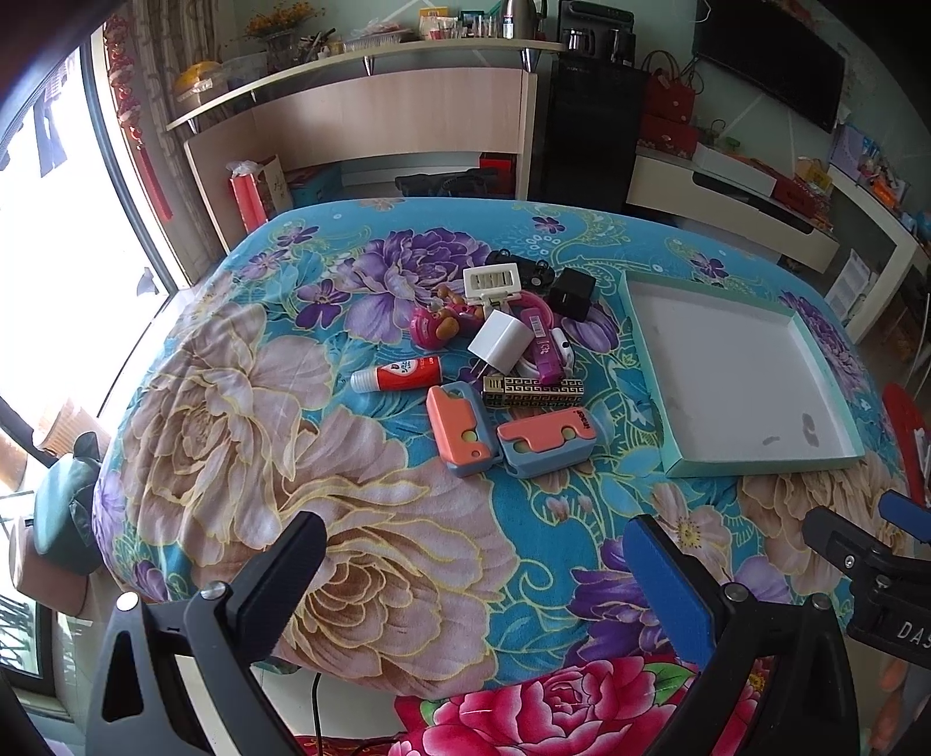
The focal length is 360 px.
Across, is the white charger bigger than 8 centimetres?
A. No
B. Yes
A.
Depth estimate for the red glue stick, please.
A. 19.0 centimetres
B. 28.2 centimetres
C. 12.8 centimetres
B.
The white charger at (500, 340) is how far from the gold-patterned box at (532, 391)?
A. 2.5 centimetres
B. 4.7 centimetres
C. 8.9 centimetres
B.
I'm about to grab the black adapter. How wide is it?
A. 1.0 centimetres
B. 4.4 centimetres
C. 0.5 centimetres
D. 2.1 centimetres
B.
Depth to the gold-patterned box, please.
A. 27.1 centimetres
B. 17.4 centimetres
A.
Which has the lower depth value, the wooden counter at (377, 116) or the white charger?
A. the white charger
B. the wooden counter
A.
